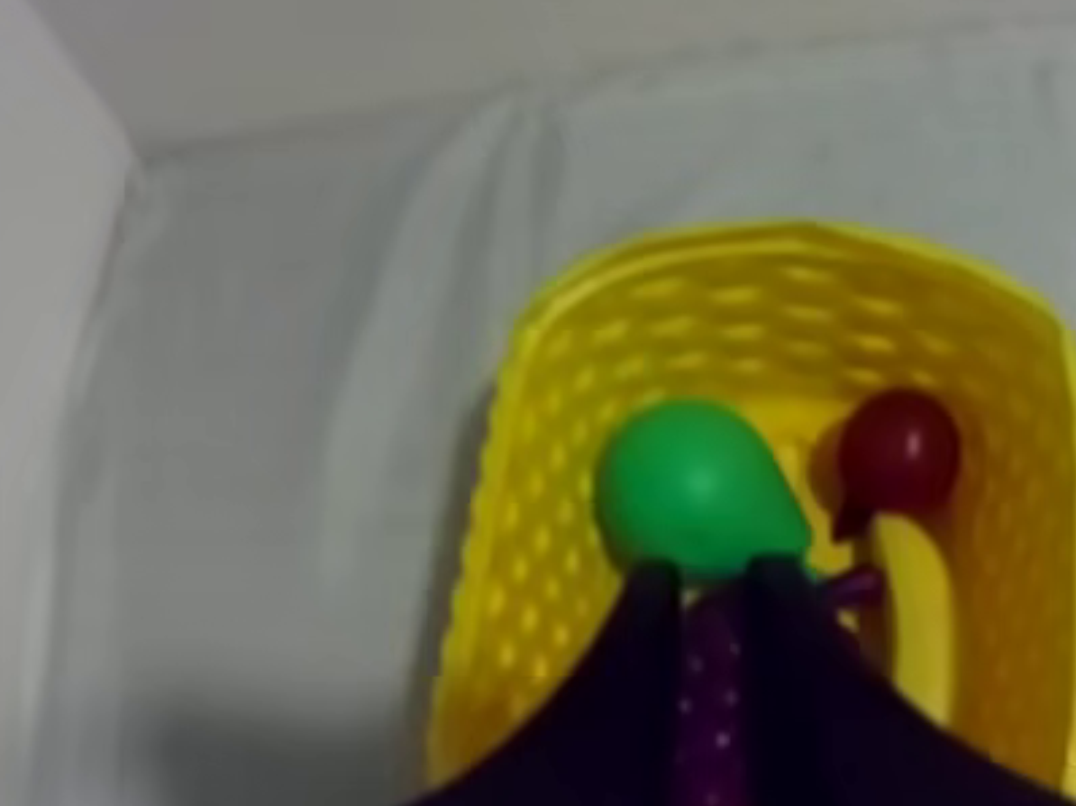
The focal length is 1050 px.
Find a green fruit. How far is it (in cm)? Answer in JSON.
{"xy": [696, 504], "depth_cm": 37.5}
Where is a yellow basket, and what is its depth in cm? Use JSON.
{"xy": [777, 317], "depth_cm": 40.4}
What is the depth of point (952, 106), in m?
0.517
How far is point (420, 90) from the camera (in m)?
0.563
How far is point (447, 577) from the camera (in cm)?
43.4
